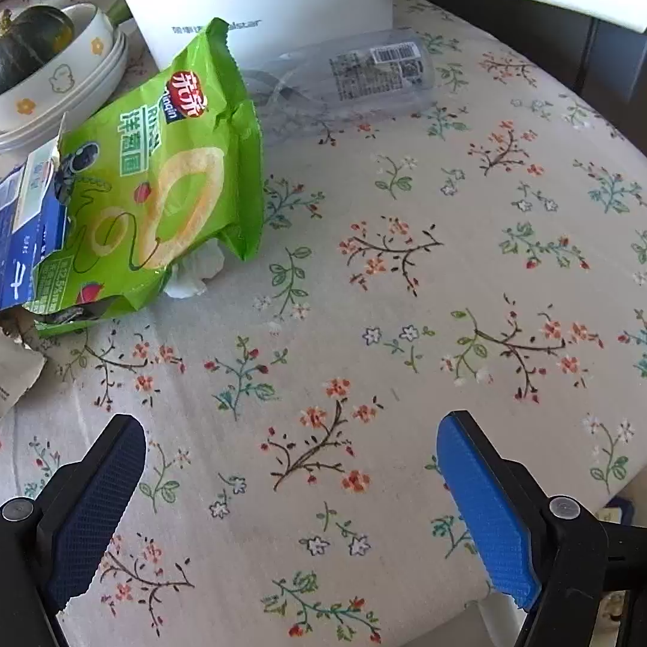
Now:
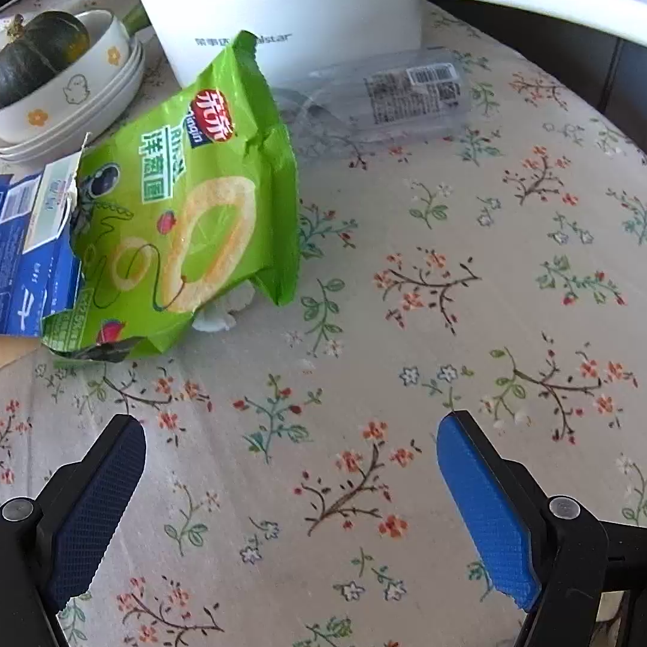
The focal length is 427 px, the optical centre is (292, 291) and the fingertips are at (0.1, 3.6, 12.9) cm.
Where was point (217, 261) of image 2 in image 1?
[188, 221]
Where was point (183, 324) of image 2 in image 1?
[156, 282]
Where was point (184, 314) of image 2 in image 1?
[158, 270]
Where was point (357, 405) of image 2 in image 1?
[321, 364]
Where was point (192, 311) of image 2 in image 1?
[164, 266]
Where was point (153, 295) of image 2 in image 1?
[130, 257]
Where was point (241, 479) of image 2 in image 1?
[210, 436]
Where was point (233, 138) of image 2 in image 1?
[204, 113]
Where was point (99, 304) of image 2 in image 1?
[78, 269]
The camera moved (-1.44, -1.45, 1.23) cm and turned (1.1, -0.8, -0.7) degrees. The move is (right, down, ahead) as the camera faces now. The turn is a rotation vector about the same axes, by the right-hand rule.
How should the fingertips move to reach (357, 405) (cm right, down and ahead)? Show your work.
In image 1: (321, 364)
Lens distortion: too large to triangulate
Estimated depth ~ 20.1 cm
Right of the camera ~ 3.2 cm
Down from the camera ~ 5.6 cm
Offset = (right, down, depth) - fingertips = (3.2, 5.6, 20.1) - (0.1, 3.6, 12.9) = (3.1, 2.0, 7.2) cm
Would closing now pinch that exact spot? no
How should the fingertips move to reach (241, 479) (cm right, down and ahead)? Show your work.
In image 1: (210, 436)
Lens distortion: too large to triangulate
Estimated depth ~ 19.3 cm
Right of the camera ~ -2.5 cm
Down from the camera ~ 9.2 cm
Offset = (right, down, depth) - fingertips = (-2.5, 9.2, 19.3) - (0.1, 3.6, 12.9) = (-2.6, 5.6, 6.4) cm
Would closing now pinch that exact spot? no
